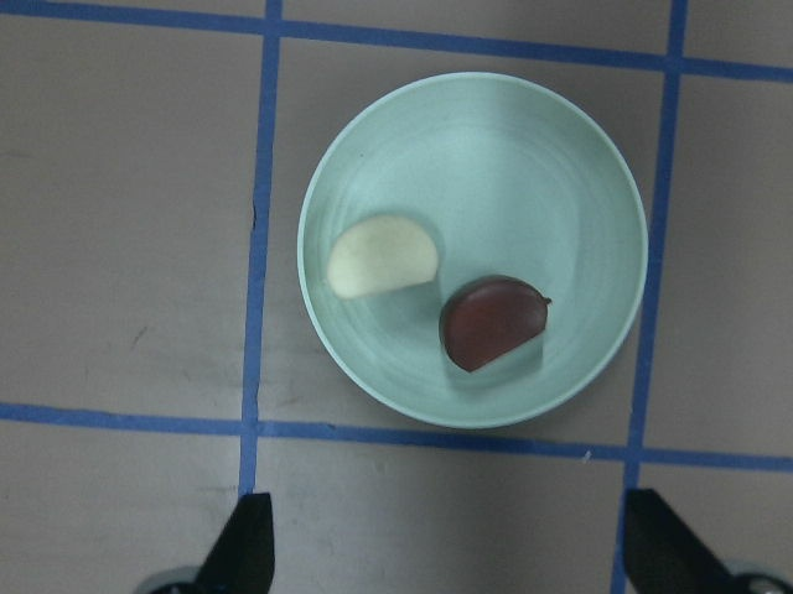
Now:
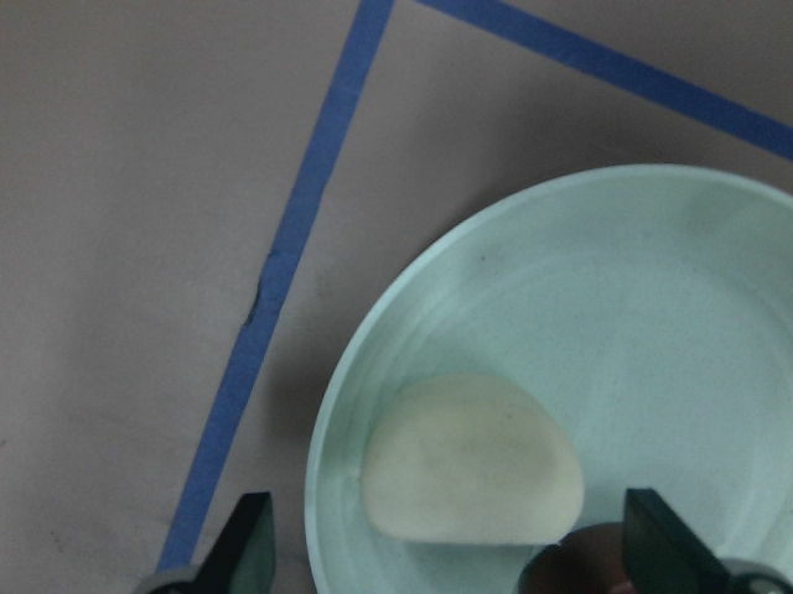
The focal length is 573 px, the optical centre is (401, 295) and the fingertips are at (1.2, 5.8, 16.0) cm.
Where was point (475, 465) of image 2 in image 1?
[376, 248]
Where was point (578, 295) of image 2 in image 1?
[421, 162]
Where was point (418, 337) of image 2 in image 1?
[342, 207]
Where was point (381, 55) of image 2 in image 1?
[281, 69]
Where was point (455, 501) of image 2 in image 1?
[372, 269]
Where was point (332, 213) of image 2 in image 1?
[280, 156]
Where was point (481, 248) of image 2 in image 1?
[356, 149]
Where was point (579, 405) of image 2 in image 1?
[441, 222]
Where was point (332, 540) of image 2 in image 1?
[325, 319]
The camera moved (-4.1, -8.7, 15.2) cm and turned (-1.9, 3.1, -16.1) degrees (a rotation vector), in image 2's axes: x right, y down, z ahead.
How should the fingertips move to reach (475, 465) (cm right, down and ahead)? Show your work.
Same point in image 1: (376, 248)
Lens distortion: small
With the camera's turn undone = (376, 248) rotated by (1.9, -3.1, 16.1) degrees = (362, 219)
Disparity in y = 219 - 465 = -246 px
Pixels from centre = 219 - 295 = -76 px
Depth = (focal length * move down - pixels from centre * move ahead) / disparity = (573 * (-8.7) - (-76) * 15.2) / (-246) = (-4985.1 - (-1155.2)) / (-246) = -3829.9 / (-246) = 15.6 cm
Right of the camera = (x - centre x) * depth / focal length = (475 - 401) * 15.6 / 573 = 2.0 cm
Down from the camera = (y - centre y) * depth / focal length = (465 - 295) * 15.6 / 573 = 4.6 cm
From the fingertips = (right, down, depth) - fingertips = (2.0, 4.6, 15.6) - (1.2, 5.8, 16.0) = (0.8, -1.2, -0.4) cm
If I closed now, would that point be between the fingertips? maybe
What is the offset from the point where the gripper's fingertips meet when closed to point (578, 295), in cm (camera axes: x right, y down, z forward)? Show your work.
Same point in image 1: (421, 162)
Lens distortion: small
With the camera's turn undone = (421, 162) rotated by (1.9, -3.1, 16.1) degrees = (429, 149)
Disparity in x = 429 - 578 = -149 px
Pixels from centre = 429 - 401 = 28 px
Depth = (focal length * move right - pixels from centre * move ahead) / disparity = (573 * (-4.1) - 28 * 15.2) / (-149) = (-2349.3 - 425.6) / (-149) = -2774.9 / (-149) = 18.6 cm
Right of the camera = (x - centre x) * depth / focal length = (578 - 401) * 18.6 / 573 = 5.7 cm
Down from the camera = (y - centre y) * depth / focal length = (295 - 295) * 18.6 / 573 = 0.0 cm
From the fingertips = (right, down, depth) - fingertips = (5.7, 0.0, 18.6) - (1.2, 5.8, 16.0) = (4.5, -5.8, 2.6) cm
If I closed now, would that point be between the fingertips? no
